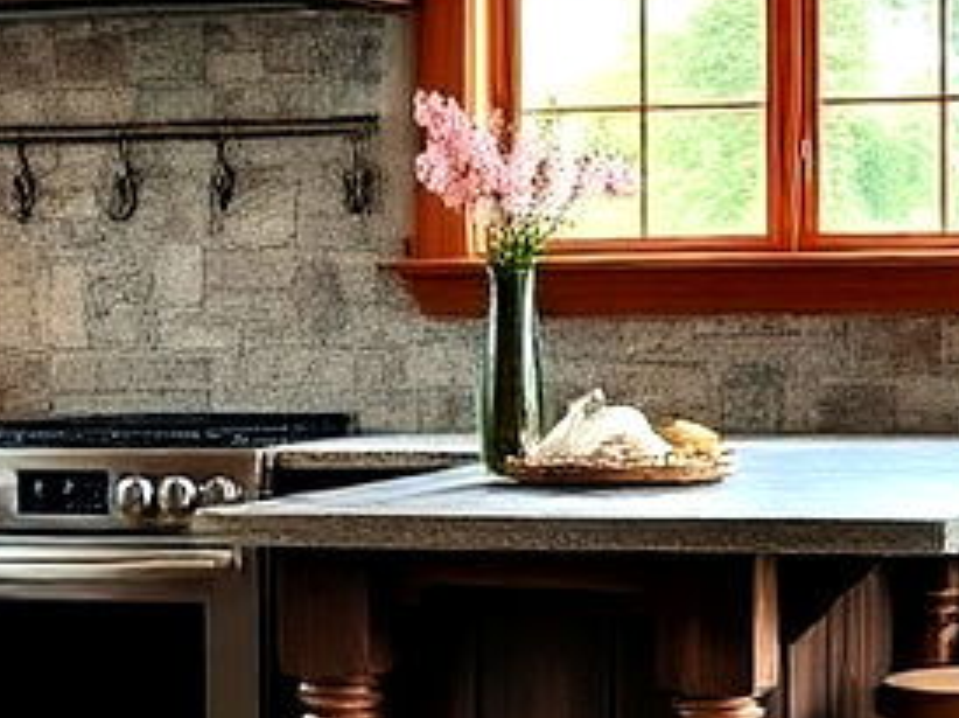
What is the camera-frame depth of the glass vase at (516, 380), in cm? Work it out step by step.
Edge pixels: (505, 259), (503, 473)
True size parallel to the image plane: about 32.3 cm
Size in pixels = sqrt((505 - 503)^2 + (473 - 259)^2) = 214 px
Focal length: about 3730 px
Depth = focal length * true size / size in pixels = 3730 * 32.3 / 214 = 563.0 cm
